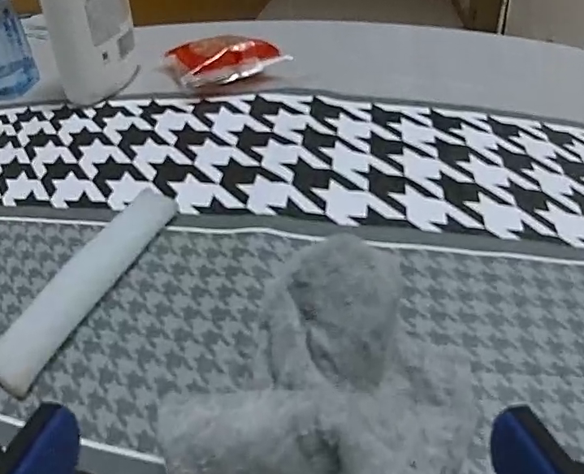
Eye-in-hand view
Q: Looking at this photo, is the surface at (396, 91) farther from the camera than the checked cloth at (365, 168)?
A) No B) Yes
A: B
Q: The surface at (555, 325) and the surface at (423, 260): how much farther off is the second one?
A) 5.4 cm B) 2.8 cm
A: B
Q: Report the depth value at the surface at (386, 40).
A) 20.5 cm B) 37.6 cm
A: B
Q: camera to the surface at (542, 23) distance pls
A) 73.6 cm B) 132.1 cm
A: B
Q: Find the distance between the surface at (198, 199) and the camera.
A) 23.1 cm B) 35.6 cm
A: A
